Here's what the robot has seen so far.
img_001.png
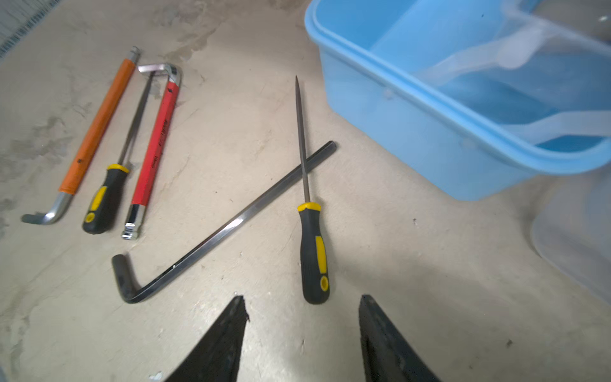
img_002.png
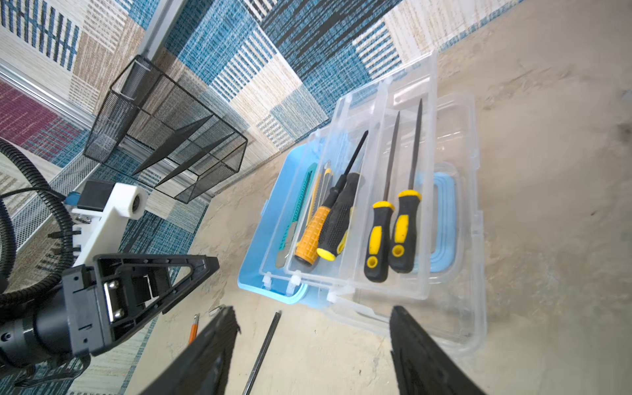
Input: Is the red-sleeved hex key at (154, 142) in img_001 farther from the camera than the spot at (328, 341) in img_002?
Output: No.
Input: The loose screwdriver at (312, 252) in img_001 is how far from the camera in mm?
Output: 139 millimeters.
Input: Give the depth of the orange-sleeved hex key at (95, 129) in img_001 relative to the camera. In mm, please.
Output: 228 millimeters.
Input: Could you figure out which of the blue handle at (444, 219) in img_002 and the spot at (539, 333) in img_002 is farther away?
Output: The blue handle at (444, 219) in img_002.
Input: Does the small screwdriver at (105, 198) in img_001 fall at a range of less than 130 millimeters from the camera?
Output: No.
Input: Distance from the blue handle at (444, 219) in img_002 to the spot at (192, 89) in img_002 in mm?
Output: 672 millimeters.
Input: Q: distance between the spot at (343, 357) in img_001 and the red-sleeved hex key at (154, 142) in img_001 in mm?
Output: 229 millimeters.
